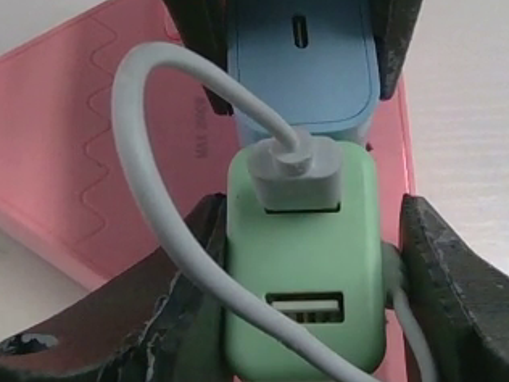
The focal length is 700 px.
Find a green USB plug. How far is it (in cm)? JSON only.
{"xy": [305, 257], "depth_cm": 11.5}
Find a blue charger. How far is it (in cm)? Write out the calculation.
Pixel: (300, 36)
Endpoints: (229, 44), (372, 40)
Apparent span = sqrt((372 - 229)**2 + (44 - 40)**2) = 143 px
Physical span ~ 2.7 cm
Distance from the camera = focal length * physical span / apparent span = 700 * 2.7 / 143 = 13.2 cm
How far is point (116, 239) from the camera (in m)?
0.158
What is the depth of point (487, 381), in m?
0.063
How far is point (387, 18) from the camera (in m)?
0.130
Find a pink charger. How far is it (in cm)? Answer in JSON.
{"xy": [16, 121], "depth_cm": 16.7}
